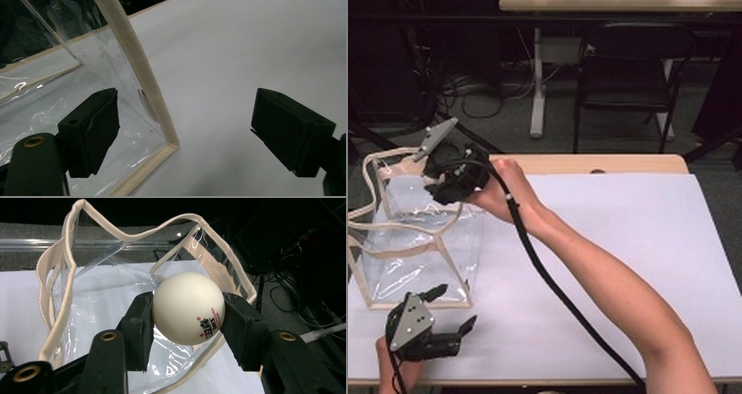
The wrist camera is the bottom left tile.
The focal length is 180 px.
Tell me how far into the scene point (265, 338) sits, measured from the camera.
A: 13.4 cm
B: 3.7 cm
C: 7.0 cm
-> C
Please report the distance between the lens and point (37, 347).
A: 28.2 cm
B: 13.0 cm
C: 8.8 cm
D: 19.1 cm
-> A
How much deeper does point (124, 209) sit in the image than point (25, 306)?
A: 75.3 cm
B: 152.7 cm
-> A
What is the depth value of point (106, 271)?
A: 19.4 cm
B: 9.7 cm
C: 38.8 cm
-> C
